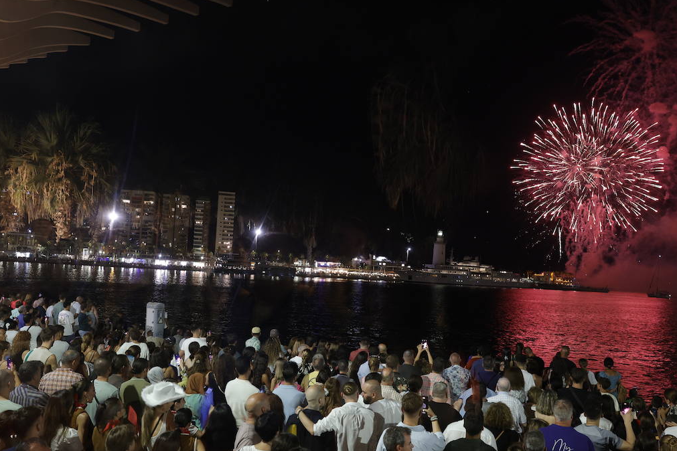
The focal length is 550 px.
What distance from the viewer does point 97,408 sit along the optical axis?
5.17 m

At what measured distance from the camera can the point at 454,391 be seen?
7586 millimetres

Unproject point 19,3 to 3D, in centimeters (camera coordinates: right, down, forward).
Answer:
(-1378, -959, 2392)

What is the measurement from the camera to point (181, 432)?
14.4 ft

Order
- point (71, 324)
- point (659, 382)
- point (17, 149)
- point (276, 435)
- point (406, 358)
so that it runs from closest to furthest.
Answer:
point (276, 435) < point (406, 358) < point (71, 324) < point (659, 382) < point (17, 149)

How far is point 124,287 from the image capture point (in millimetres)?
37781

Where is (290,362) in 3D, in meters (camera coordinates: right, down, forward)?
(-0.57, 1.62, 6.46)

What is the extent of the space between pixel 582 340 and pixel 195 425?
3500cm

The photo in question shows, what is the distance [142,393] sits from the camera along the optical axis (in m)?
4.58

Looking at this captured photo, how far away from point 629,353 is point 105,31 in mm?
32724

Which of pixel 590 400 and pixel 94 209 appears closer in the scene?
pixel 590 400

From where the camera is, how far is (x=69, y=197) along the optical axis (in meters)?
56.1

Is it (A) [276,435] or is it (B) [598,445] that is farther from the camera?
(B) [598,445]

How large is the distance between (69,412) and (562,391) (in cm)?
539

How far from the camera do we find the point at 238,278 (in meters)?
65.7

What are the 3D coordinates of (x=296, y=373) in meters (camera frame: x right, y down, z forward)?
(-0.51, 1.82, 6.69)

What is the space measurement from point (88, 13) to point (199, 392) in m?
24.5

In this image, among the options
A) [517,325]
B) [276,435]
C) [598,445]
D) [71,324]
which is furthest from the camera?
[517,325]

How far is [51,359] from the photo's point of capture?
23.0 ft

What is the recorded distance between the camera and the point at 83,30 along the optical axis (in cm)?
2733

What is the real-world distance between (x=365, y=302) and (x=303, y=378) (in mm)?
39548

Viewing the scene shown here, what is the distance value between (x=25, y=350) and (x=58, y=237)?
6354 cm
